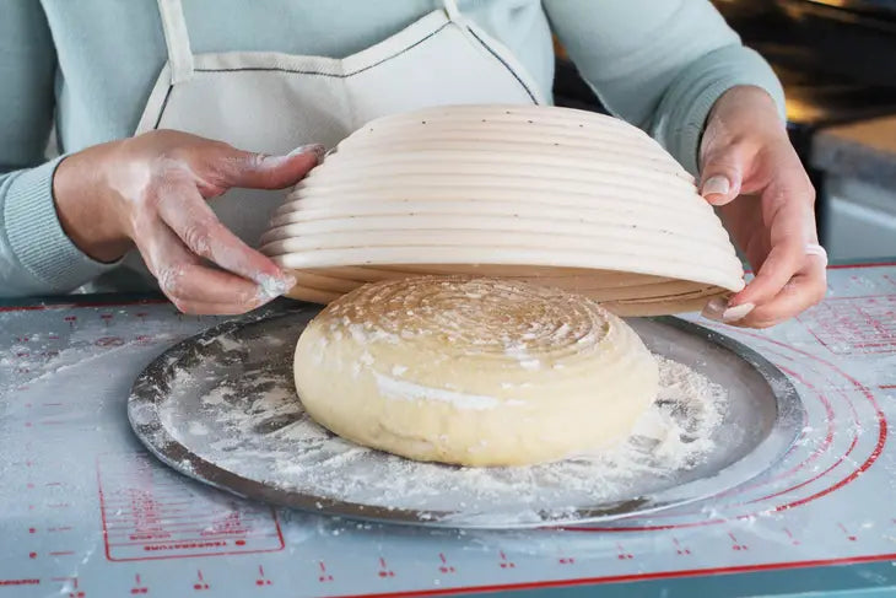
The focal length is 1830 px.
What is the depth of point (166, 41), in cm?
105.6
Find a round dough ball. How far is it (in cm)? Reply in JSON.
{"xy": [474, 372], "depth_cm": 85.2}
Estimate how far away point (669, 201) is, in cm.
85.9
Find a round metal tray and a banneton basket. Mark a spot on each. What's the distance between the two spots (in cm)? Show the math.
Round metal tray: pixel (260, 445), depth: about 86.8 cm
Banneton basket: pixel (505, 209), depth: about 81.5 cm
Gap across the image: about 15.8 cm
Depth gap = 86.8 - 81.5 = 5.3 cm
Distance = sqrt(gap across the image^2 + depth gap^2) = sqrt(15.8^2 + 5.3^2) = 16.7 cm
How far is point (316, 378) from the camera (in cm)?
88.4
